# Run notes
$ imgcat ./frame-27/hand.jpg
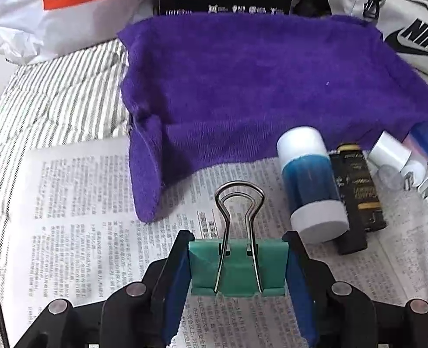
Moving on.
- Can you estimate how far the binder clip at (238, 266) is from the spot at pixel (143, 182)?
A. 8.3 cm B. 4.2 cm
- A. 8.3 cm
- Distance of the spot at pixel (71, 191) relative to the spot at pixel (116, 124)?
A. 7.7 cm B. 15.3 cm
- A. 7.7 cm
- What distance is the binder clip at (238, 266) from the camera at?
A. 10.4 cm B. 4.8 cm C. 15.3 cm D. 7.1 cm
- A. 10.4 cm
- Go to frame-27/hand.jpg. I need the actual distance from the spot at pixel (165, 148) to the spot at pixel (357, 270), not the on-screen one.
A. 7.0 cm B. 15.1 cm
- B. 15.1 cm
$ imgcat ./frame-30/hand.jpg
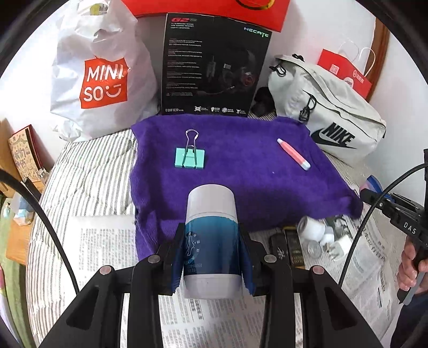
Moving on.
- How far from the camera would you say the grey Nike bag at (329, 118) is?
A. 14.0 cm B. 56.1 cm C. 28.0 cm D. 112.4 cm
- C. 28.0 cm
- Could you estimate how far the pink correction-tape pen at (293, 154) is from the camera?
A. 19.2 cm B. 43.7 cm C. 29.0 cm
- C. 29.0 cm
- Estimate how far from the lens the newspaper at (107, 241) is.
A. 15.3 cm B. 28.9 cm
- A. 15.3 cm
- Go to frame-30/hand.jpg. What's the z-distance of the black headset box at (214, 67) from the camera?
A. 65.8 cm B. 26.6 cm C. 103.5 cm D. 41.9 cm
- B. 26.6 cm
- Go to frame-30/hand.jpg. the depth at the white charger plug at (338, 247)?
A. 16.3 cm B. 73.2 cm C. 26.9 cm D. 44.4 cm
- A. 16.3 cm
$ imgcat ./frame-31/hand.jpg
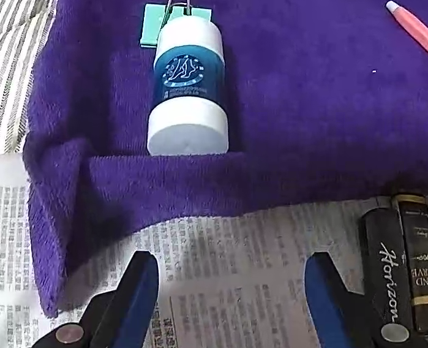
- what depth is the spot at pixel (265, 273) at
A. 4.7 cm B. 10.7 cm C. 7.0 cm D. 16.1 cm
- D. 16.1 cm
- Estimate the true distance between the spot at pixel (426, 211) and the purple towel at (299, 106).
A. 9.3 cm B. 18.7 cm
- A. 9.3 cm
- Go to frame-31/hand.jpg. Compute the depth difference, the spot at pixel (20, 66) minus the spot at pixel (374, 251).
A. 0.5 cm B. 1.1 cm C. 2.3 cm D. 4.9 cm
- D. 4.9 cm
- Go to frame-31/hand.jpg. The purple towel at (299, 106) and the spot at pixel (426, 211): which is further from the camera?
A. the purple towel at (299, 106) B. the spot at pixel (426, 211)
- A. the purple towel at (299, 106)
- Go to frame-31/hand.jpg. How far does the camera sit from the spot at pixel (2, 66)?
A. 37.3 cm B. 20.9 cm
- B. 20.9 cm
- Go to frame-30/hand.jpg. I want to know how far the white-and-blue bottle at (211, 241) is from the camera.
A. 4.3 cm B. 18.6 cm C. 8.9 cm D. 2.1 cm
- C. 8.9 cm
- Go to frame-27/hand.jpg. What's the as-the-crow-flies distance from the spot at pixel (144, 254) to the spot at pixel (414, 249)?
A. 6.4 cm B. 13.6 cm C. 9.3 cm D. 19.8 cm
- D. 19.8 cm
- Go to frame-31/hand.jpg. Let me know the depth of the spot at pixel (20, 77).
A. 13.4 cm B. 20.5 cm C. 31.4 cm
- B. 20.5 cm
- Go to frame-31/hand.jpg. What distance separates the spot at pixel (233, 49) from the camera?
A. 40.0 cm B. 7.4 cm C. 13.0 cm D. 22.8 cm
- D. 22.8 cm
